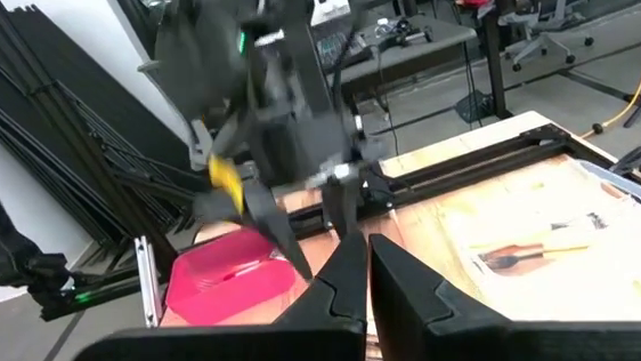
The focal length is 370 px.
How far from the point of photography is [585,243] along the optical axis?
0.390 m

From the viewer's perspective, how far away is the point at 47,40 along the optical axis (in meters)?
2.615

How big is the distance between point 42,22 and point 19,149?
95.2 centimetres

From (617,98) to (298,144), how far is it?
2.779 metres

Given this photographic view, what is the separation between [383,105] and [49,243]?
283.6 cm

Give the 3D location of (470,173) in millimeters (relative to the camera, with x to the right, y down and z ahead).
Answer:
(261, -13, 629)

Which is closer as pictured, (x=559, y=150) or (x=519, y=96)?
(x=559, y=150)

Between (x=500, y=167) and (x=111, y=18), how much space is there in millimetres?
3400

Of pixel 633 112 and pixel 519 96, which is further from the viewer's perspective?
pixel 519 96

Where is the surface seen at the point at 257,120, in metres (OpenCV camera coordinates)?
(-0.045, -0.042, 0.264)

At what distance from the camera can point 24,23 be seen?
254.3cm

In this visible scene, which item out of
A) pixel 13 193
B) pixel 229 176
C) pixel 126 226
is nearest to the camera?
pixel 229 176

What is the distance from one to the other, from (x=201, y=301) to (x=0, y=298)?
3215mm

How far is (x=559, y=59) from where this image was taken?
2.986 m

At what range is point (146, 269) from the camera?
640 millimetres

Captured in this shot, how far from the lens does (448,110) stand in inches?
114.47

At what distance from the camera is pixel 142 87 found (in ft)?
10.446

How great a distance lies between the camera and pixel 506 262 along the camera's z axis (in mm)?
438

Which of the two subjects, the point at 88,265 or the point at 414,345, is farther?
the point at 88,265

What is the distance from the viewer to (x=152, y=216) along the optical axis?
0.662 m

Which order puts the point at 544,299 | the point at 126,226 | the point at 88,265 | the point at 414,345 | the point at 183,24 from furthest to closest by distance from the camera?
the point at 88,265 → the point at 126,226 → the point at 544,299 → the point at 183,24 → the point at 414,345

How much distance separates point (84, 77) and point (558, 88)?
344.4cm

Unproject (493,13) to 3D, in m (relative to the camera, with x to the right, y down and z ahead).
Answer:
(1.018, -0.985, 2.115)
